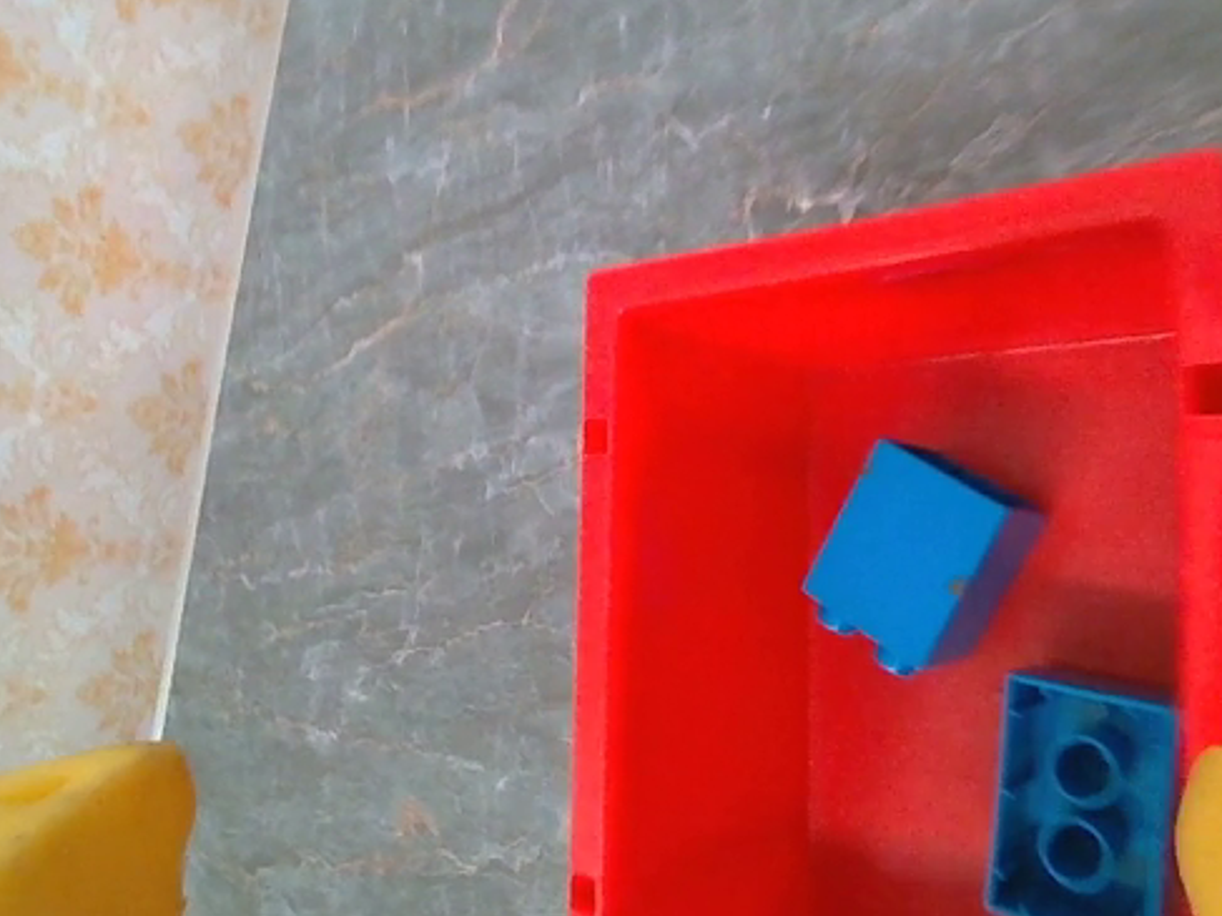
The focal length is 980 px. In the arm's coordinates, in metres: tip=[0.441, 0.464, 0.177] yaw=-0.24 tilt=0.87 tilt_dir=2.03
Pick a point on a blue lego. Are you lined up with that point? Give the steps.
Blue lego: pixel (1087, 749)
Where the gripper would land if it went straight down: (1077, 689)
Error right in the picture ≈ 0.001 m
Error up in the picture ≈ -0.011 m
Picture right, in the arm's axes = (cos(yaw), sin(yaw)) = (cos(-0.24), sin(-0.24)) = (0.971, -0.238)
Picture up, in the arm's axes = (-sin(yaw), cos(yaw)) = (0.238, 0.971)
Move = error right × picture right + error up × picture up = 0.001 × (0.971, -0.238) + (-0.011) × (0.238, 0.971) = (-0.002, -0.011) m
New position = tip + move = (0.441, 0.464) + (-0.002, -0.011) = (0.439, 0.453) m
Length of the move = √((-0.002)² + (-0.011)²) = 0.011 m
Lined up (within 0.02 m)? 0.011 < 0.02, so yes
